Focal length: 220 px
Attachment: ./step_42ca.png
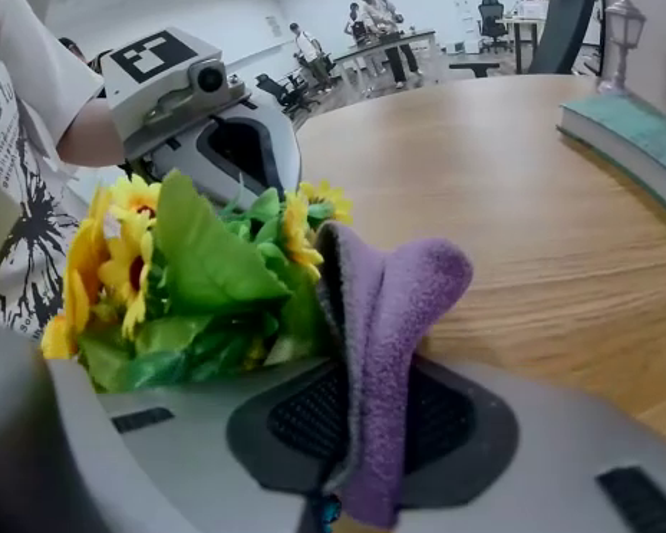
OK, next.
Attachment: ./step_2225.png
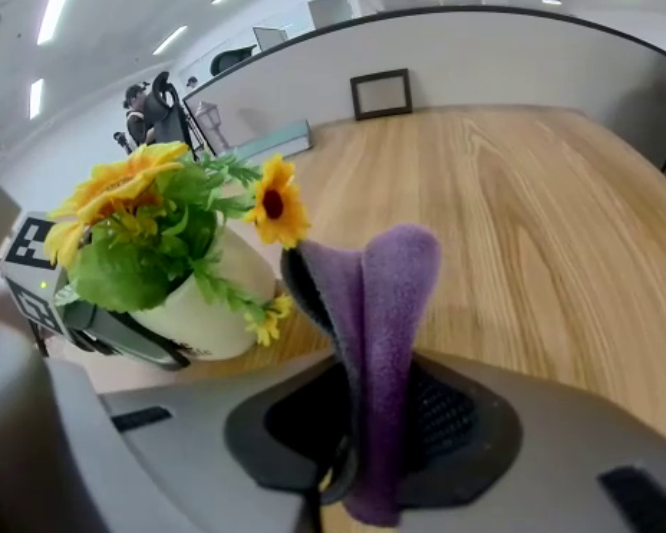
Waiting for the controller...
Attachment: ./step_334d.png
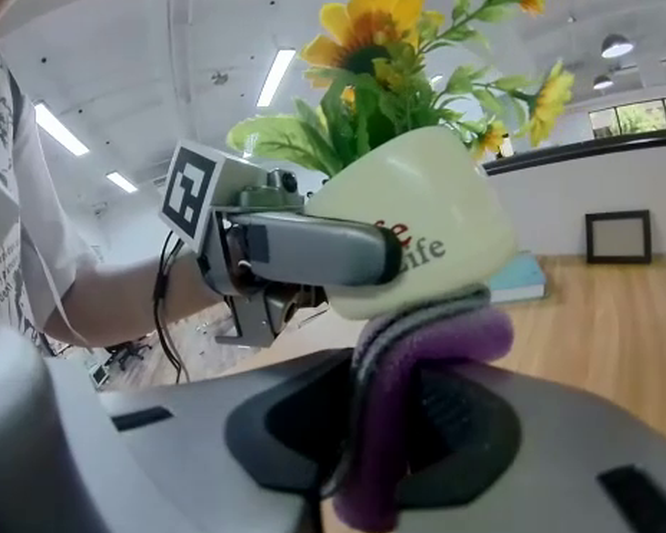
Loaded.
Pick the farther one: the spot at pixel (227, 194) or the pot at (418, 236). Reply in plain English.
That's the spot at pixel (227, 194).
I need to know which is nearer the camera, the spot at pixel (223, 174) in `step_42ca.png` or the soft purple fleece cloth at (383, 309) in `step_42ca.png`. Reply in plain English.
I'd say the soft purple fleece cloth at (383, 309) in `step_42ca.png`.
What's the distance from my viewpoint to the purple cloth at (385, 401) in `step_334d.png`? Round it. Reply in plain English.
The camera is 9 cm from the purple cloth at (385, 401) in `step_334d.png`.
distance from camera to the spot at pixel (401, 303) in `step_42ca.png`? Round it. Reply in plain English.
Approximately 9 cm.
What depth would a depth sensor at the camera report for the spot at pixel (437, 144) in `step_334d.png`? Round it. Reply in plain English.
Roughly 8 cm from the viewpoint.
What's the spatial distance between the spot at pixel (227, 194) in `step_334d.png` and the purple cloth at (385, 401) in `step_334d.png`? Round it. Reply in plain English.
Around 15 cm.
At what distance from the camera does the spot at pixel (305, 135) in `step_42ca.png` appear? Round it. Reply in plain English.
Roughly 45 cm from the viewpoint.
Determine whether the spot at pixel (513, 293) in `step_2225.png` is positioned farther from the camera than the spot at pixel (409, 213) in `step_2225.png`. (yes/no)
no
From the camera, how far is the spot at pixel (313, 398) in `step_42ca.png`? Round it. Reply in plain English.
7 cm.
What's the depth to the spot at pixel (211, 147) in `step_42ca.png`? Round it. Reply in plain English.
The depth is 13 cm.
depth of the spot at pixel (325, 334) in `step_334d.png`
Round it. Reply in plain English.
Roughly 53 cm.
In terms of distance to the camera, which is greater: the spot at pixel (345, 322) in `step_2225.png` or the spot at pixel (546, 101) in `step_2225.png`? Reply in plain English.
The spot at pixel (546, 101) in `step_2225.png`, I'd say.
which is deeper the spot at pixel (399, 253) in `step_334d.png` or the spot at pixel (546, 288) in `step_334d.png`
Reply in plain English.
The spot at pixel (546, 288) in `step_334d.png` sits farther back.
